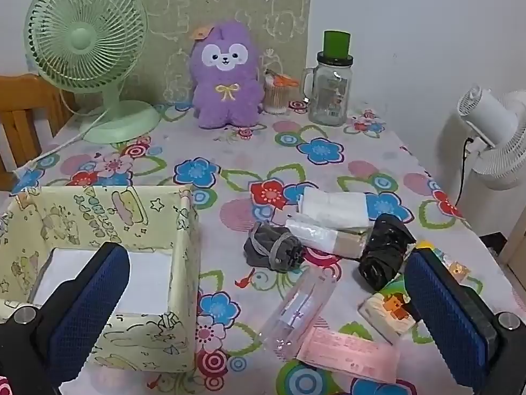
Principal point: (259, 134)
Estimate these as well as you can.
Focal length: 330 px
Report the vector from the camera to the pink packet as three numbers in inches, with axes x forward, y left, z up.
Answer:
(9.9, -2.9, -7.2)
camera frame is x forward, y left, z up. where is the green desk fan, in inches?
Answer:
(16.8, 10.8, 7.8)
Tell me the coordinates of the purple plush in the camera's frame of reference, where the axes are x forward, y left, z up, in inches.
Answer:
(24.6, 3.1, 6.9)
